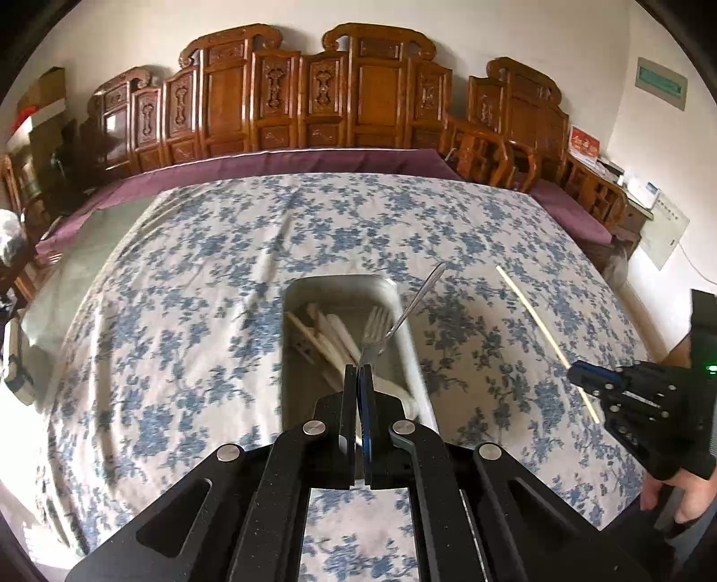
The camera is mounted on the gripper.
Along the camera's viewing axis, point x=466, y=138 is 88.9 centimeters out.
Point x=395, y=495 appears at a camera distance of 20.3 centimeters.
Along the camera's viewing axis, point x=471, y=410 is 26.2 centimeters out.
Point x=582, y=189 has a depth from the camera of 102.8 centimeters.
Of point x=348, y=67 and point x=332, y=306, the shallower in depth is point x=332, y=306.
